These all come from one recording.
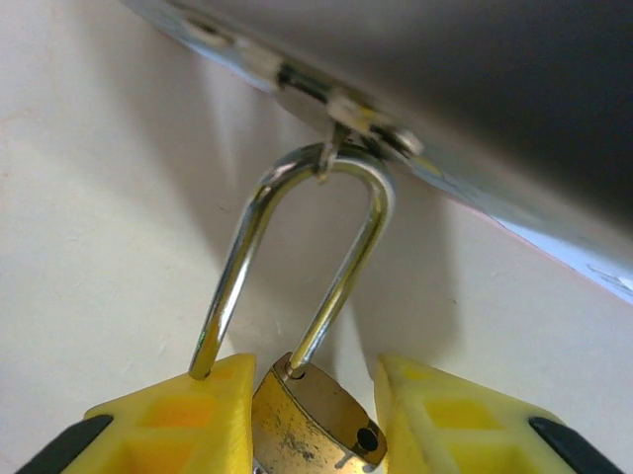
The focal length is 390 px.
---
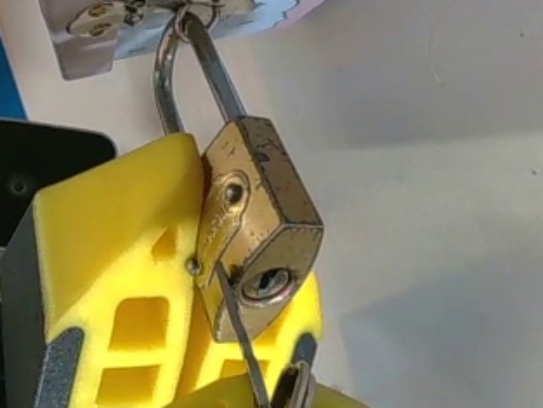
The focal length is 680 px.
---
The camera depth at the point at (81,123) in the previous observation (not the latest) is 120 mm.
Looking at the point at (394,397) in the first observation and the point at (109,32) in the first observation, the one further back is the point at (109,32) in the first observation.
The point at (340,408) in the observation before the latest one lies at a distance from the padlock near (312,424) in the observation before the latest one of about 8 mm.
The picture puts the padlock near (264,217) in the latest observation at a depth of 103 mm.
